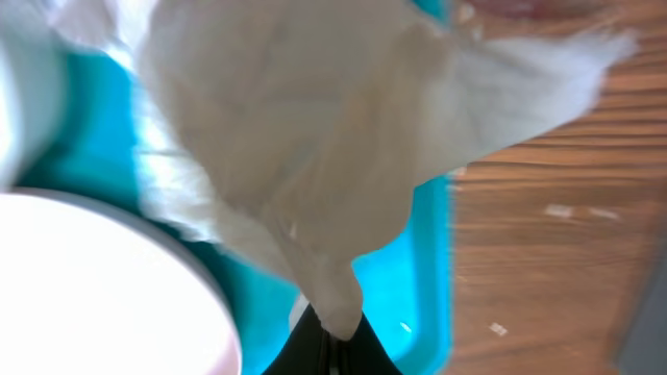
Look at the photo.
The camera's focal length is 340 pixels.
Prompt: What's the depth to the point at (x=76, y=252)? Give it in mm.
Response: approximately 167 millimetres

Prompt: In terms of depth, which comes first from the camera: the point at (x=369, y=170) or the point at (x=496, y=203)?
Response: the point at (x=369, y=170)

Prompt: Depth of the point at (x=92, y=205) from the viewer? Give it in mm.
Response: approximately 146 millimetres

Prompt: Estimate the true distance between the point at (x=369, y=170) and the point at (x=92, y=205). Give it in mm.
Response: approximately 122 millimetres

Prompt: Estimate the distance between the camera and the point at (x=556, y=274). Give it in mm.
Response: approximately 193 millimetres

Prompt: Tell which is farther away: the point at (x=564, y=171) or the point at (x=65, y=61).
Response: the point at (x=564, y=171)

